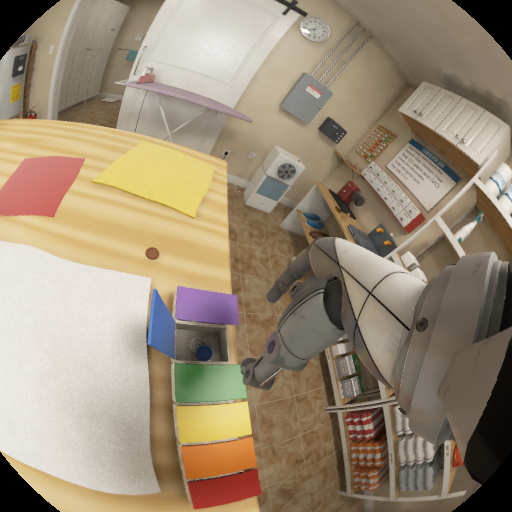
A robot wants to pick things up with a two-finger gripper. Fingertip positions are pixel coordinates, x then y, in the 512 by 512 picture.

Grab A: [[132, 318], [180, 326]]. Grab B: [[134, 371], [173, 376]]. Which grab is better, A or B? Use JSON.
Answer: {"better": "A", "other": "misses"}

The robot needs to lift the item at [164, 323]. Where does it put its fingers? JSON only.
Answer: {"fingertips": [[159, 364], [164, 294]]}

